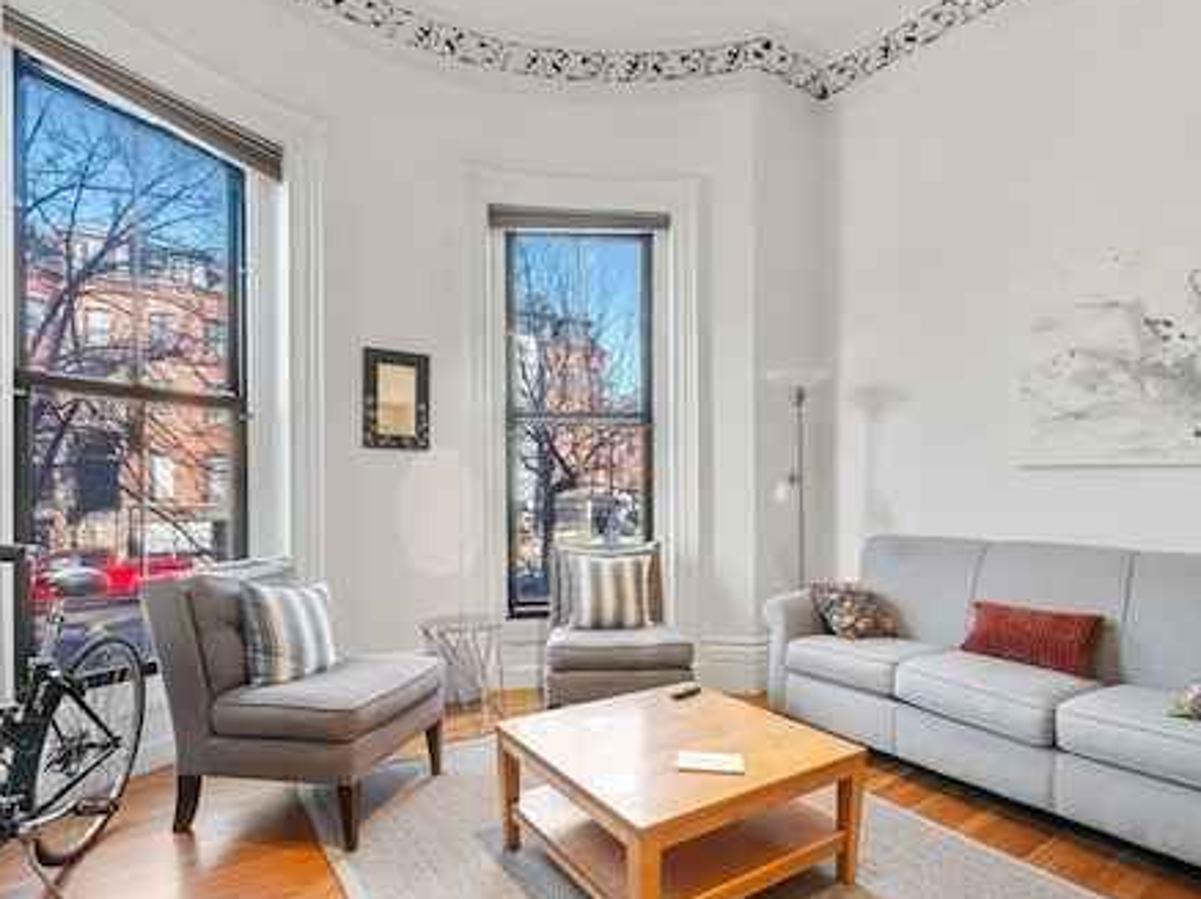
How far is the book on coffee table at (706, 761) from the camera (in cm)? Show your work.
Edge pixels: (675, 760), (746, 765)
True span: about 19.8 cm
Apparent span = sqrt((746 - 675)^2 + (765 - 760)^2) = 71 px
Focal length: about 720 px
Depth = focal length * true span / apparent span = 720 * 19.8 / 71 = 200.8 cm
